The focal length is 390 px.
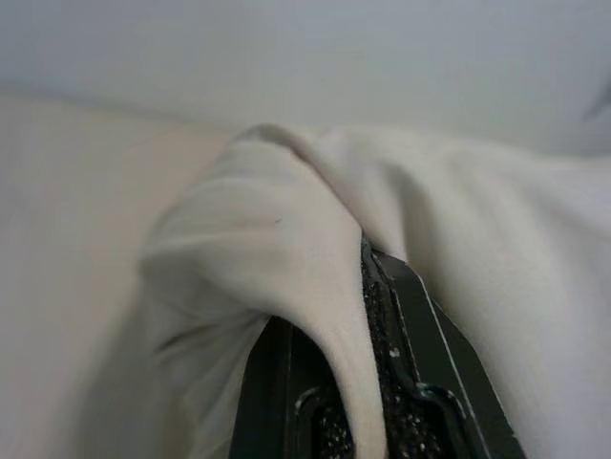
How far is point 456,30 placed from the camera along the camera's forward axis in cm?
84.1

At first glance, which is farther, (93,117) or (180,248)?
(93,117)

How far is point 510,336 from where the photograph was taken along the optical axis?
72mm

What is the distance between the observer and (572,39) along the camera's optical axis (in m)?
0.880

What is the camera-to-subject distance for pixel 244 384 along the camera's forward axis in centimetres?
6.0

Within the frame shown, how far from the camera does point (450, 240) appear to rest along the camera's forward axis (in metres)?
0.090

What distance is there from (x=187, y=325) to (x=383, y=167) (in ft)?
0.228

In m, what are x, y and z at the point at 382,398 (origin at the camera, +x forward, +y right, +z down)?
(0.058, 0.011, 0.025)

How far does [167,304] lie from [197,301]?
0.015 metres

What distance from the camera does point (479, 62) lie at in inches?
35.12

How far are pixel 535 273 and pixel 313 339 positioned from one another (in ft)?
0.183

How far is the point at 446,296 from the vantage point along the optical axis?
3.23 inches

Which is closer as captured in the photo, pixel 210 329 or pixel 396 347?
pixel 396 347

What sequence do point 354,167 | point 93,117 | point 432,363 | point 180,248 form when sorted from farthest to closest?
point 93,117
point 354,167
point 180,248
point 432,363

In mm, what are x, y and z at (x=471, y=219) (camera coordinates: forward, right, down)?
(96, 40, -2)

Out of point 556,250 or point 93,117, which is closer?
point 556,250

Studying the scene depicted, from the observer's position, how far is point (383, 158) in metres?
0.114

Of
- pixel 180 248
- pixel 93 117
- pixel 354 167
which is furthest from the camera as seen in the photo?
pixel 93 117

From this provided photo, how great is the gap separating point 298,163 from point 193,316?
0.051 metres

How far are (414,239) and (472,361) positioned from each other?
0.129ft

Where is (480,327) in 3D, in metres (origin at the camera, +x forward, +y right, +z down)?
(0.074, 0.033, 0.019)

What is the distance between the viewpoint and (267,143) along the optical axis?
0.407ft

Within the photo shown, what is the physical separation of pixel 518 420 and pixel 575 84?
1.169m
